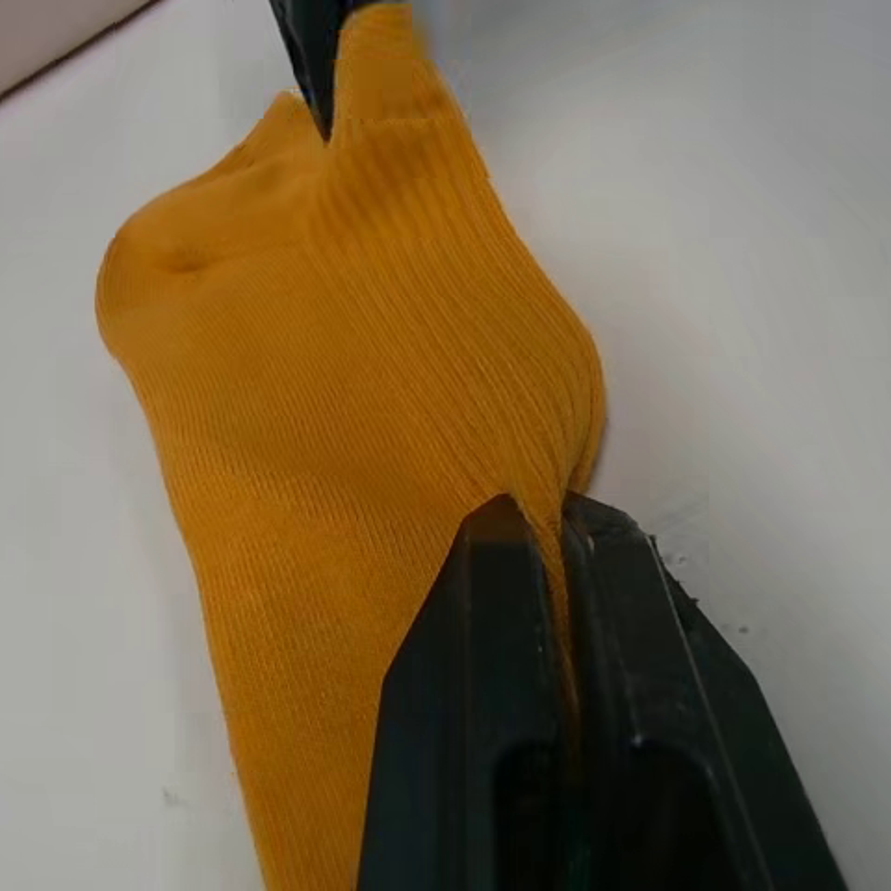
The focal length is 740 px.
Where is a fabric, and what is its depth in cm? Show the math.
Pixel: (346, 344)
Edges: (174, 503), (601, 375)
Span in pixels = √((601 − 174)² + (503 − 375)²) = 446 px
Physical span ≈ 7.2 cm
Distance from the camera = focal length × physical span / span in pixels = 740 × 7.2 / 446 = 11.9 cm
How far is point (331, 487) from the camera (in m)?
0.11
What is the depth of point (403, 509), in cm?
10.3
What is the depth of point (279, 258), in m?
0.14
